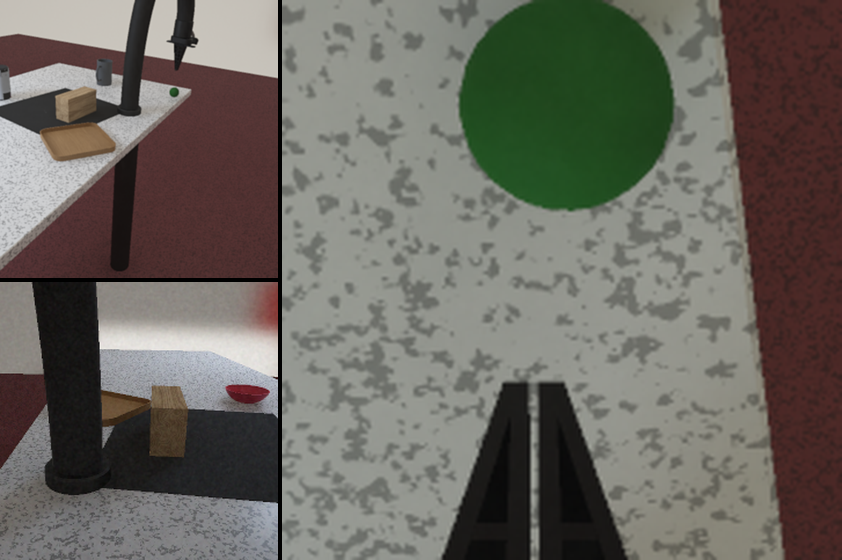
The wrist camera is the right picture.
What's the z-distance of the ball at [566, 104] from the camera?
195 millimeters.
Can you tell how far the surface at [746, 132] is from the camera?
Looks like 1130 millimeters.
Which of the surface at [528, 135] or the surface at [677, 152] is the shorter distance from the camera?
I'd say the surface at [528, 135].
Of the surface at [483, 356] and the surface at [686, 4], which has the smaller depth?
The surface at [686, 4] is closer.
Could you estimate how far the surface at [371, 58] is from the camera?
Its depth is about 233 millimeters.
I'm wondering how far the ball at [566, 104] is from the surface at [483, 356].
~104 millimeters
